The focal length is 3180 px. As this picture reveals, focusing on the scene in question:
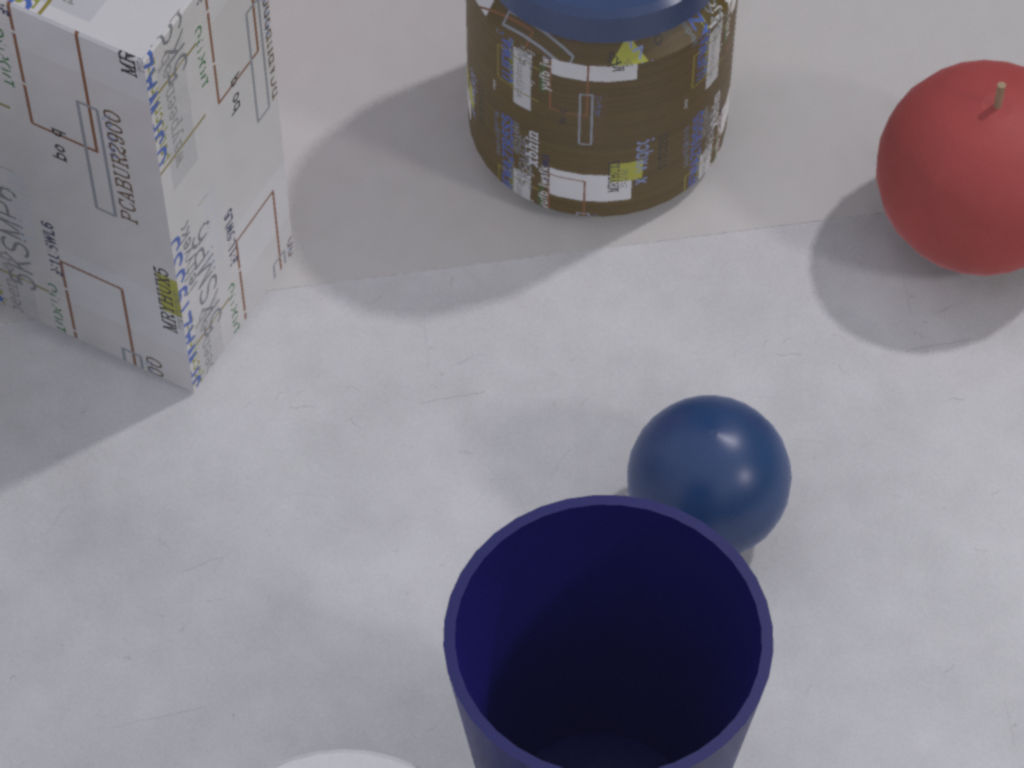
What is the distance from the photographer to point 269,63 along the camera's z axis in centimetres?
93.5

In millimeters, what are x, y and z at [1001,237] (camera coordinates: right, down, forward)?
(150, -45, 973)

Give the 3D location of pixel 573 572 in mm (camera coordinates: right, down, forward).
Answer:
(17, 51, 859)

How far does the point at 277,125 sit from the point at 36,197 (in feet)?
0.250

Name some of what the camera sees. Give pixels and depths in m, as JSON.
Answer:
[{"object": "ball", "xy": [714, 467], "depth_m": 0.920}]

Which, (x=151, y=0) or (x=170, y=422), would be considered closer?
(x=151, y=0)

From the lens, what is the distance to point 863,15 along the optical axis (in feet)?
3.519

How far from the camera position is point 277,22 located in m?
1.071

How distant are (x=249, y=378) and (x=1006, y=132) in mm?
245

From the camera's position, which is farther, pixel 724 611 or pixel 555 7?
pixel 555 7

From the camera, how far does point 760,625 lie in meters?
0.818

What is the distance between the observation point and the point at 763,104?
3.450ft

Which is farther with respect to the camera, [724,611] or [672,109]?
[672,109]

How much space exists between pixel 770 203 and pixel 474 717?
11.14 inches

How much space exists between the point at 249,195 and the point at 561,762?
197 millimetres

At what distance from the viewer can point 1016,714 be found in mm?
928

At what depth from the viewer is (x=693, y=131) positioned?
39.40 inches

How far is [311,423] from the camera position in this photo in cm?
98.3
